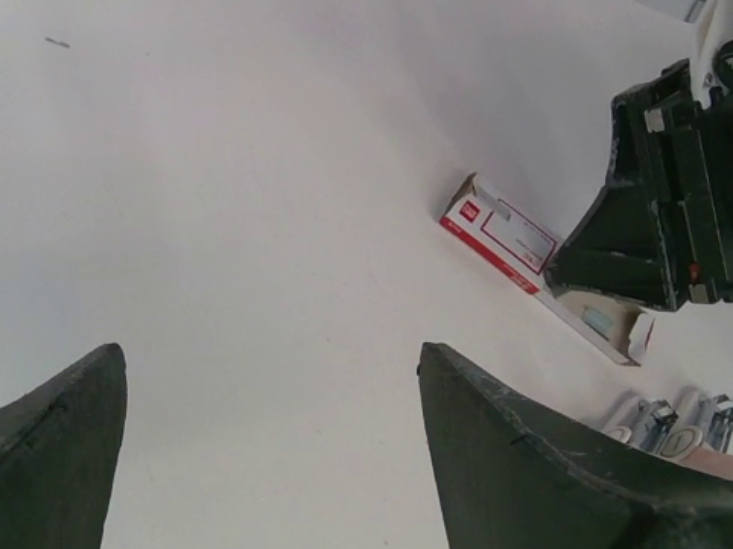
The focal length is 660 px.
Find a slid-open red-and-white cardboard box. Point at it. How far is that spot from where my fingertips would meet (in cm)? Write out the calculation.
Where the fingertips would meet: at (273, 362), depth ≈ 14.9 cm
Slid-open red-and-white cardboard box: at (507, 238), depth ≈ 36.6 cm
Ahead = object depth - fingertip depth = 36.6 - 14.9 = 21.7 cm
Right of the fingertips ≈ 12.7 cm
Down from the fingertips ≈ -4.4 cm
Distance = √(ahead² + right² + down²) = √(21.7² + 12.7² + (-4.4)²) = 25.5 cm
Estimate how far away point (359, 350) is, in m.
0.323
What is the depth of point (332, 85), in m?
0.395
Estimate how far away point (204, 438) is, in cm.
28.1
